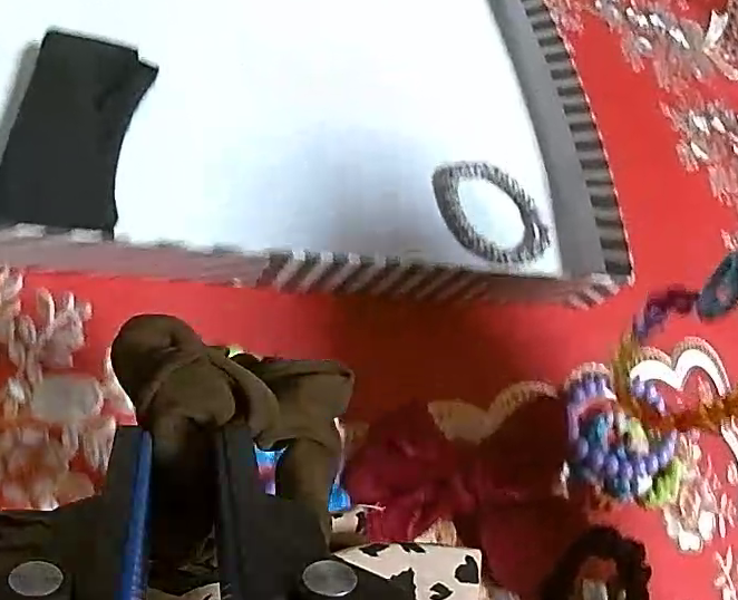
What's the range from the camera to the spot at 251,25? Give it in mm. Depth: 335 millimeters.
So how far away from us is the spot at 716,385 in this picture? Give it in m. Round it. Looks like 0.37 meters.
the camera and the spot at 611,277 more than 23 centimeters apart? Yes
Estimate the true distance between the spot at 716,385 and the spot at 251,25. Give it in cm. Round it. ~34 centimeters
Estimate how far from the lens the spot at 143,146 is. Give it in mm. The camera is 284 millimeters from the spot at 143,146.
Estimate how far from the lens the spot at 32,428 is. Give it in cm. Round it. I'd say 23 centimeters.
